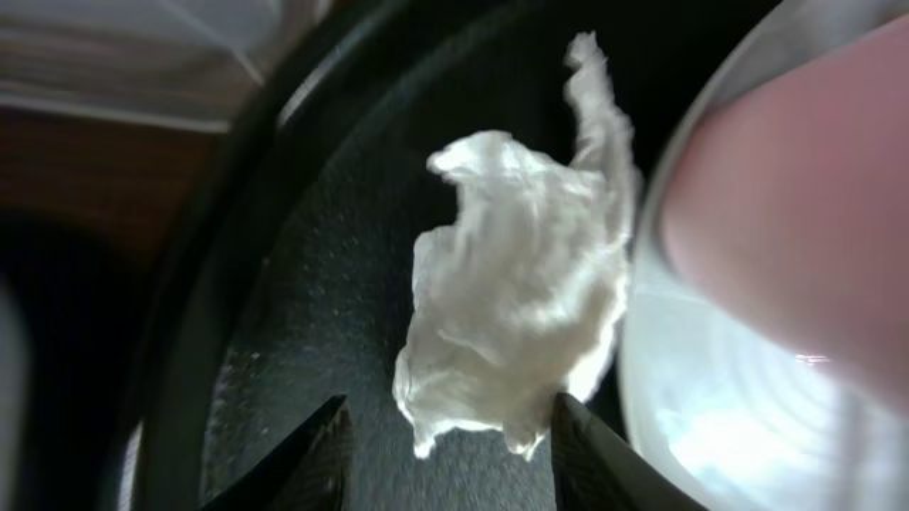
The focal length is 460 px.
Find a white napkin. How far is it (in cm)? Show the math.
Pixel: (519, 268)
Edges: (424, 233), (627, 265)
Size in the image = √((627 - 424)² + (265 - 233)²) = 206 px
Real size ≈ 4.8 cm
Distance from the camera = focal length × real size / size in the image = 460 × 4.8 / 206 = 10.7 cm
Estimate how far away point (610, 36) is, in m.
0.12
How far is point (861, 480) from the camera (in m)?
0.14
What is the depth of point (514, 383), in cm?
9.9
